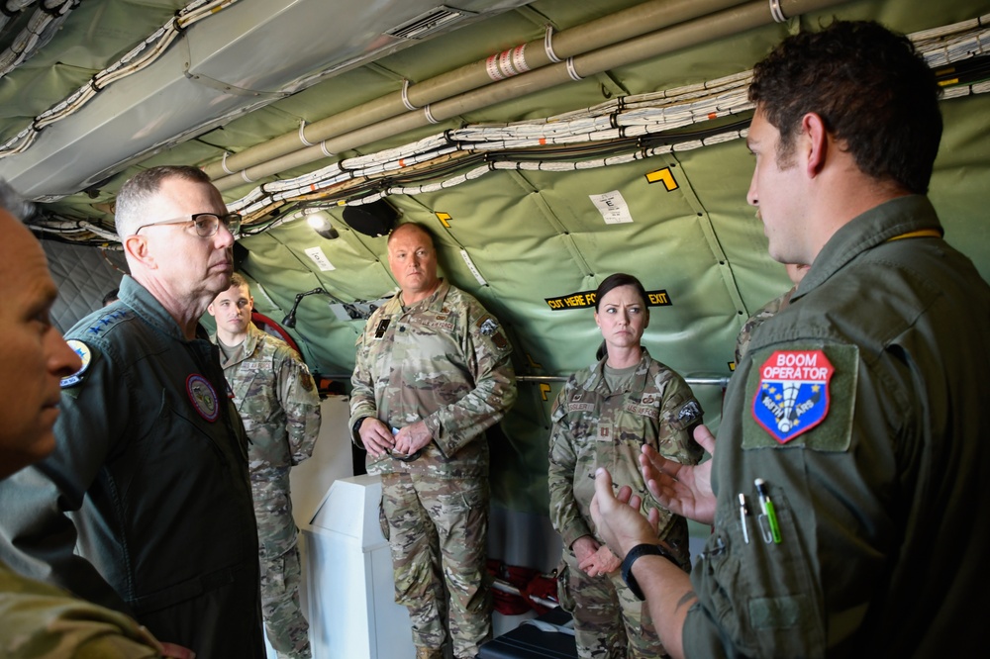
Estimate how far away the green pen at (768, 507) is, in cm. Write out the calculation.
Opposite edges: (760, 478), (776, 544)
Actual size parallel to the image plane: about 8.9 cm
Size in the image = sqrt((776 - 760)^2 + (544 - 478)^2) = 68 px
Focal length: about 720 px
Distance = focal length * actual size / size in the image = 720 * 8.9 / 68 = 94.2 cm
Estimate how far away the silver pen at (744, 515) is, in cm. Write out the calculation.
Opposite edges: (742, 493), (745, 543)
Actual size parallel to the image plane: about 6.7 cm
Size in the image = sqrt((745 - 742)^2 + (543 - 493)^2) = 50 px
Distance = focal length * actual size / size in the image = 720 * 6.7 / 50 = 96.5 cm
